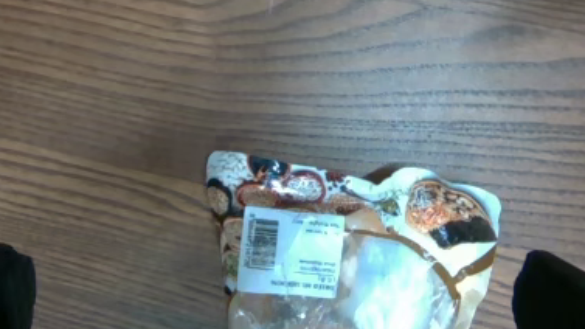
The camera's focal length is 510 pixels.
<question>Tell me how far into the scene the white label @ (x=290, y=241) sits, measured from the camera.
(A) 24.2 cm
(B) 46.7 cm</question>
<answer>(A)</answer>
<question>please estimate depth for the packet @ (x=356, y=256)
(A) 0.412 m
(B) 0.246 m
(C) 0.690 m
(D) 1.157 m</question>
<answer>(B)</answer>
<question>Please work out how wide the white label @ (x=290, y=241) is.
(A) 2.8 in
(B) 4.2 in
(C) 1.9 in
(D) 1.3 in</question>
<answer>(C)</answer>
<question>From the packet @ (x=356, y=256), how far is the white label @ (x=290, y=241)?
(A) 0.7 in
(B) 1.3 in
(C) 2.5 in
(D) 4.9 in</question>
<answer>(B)</answer>
